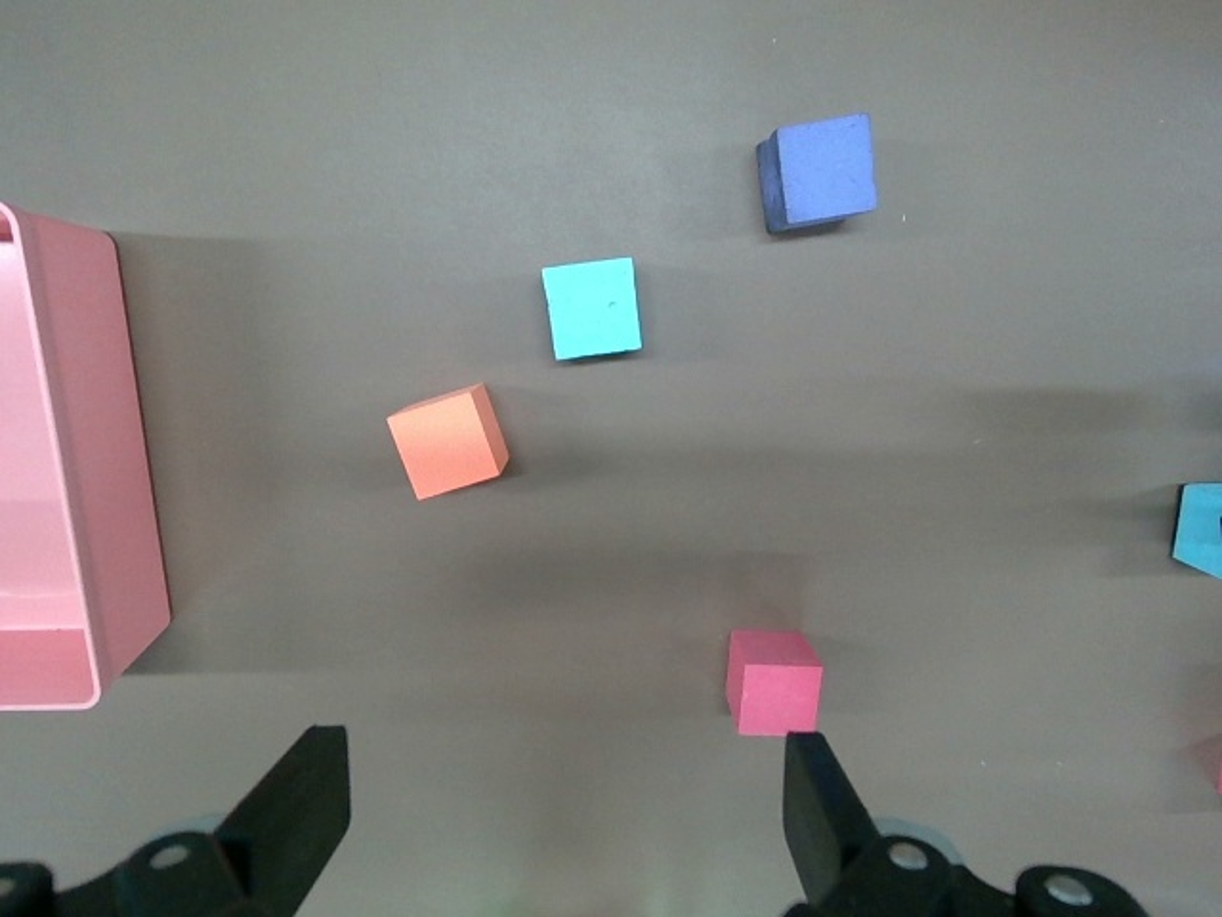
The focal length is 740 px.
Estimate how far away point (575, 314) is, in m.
0.480
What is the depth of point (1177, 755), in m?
0.636
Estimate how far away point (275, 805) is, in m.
0.119
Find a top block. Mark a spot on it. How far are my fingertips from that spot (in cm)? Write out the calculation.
Where the fingertips would meet: pixel (570, 746), depth ≈ 16.4 cm
Top block: pixel (816, 167), depth ≈ 46.2 cm
Ahead = object depth − fingertip depth = 46.2 − 16.4 = 29.8 cm
Right of the fingertips ≈ 13.5 cm
Down from the fingertips ≈ -25.0 cm
Straight-line distance = √(ahead² + right² + down²) = √(29.8² + 13.5² + (-25.0)²) = 41.2 cm
